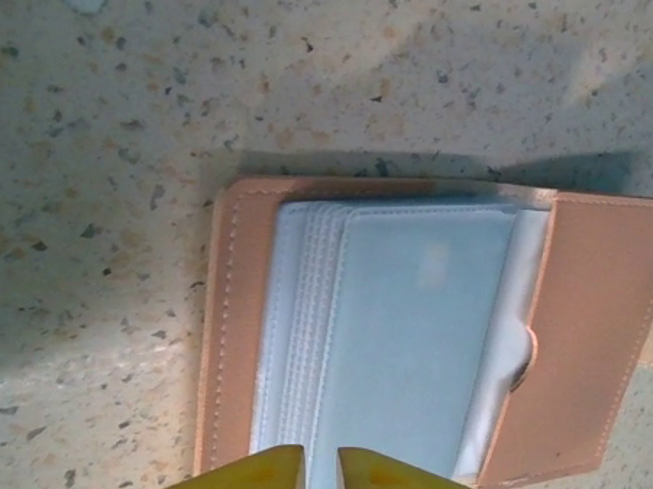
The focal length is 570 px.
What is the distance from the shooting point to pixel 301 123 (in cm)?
12.0

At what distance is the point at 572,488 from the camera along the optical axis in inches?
10.11

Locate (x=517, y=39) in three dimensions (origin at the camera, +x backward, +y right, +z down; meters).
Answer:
(-0.148, 0.049, -0.053)

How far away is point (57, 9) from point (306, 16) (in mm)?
46

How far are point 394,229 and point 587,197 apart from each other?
0.238 ft

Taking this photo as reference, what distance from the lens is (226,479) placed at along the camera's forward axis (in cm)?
7.5

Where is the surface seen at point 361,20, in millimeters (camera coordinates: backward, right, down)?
(-121, 7, -47)

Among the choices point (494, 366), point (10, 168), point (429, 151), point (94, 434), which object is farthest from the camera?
point (494, 366)

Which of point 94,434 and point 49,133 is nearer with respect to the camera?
point 49,133

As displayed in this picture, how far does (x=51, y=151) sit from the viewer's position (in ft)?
0.310

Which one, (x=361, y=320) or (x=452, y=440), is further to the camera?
(x=452, y=440)

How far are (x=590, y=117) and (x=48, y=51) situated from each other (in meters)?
0.152

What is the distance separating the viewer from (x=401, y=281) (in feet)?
0.427

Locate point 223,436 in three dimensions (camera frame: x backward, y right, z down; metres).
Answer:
(-0.125, -0.023, 0.043)

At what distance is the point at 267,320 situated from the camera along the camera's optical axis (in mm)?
120

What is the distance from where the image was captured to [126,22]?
0.312ft

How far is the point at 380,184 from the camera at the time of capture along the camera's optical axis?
0.133 meters

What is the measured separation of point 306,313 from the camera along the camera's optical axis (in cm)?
12.1

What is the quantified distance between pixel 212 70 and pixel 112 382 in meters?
0.065

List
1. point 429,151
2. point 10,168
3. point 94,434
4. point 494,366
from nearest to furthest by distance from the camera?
point 10,168
point 94,434
point 429,151
point 494,366

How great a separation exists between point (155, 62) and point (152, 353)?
0.058 m

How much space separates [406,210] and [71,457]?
3.46 inches

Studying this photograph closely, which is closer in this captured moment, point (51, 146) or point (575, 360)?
point (51, 146)
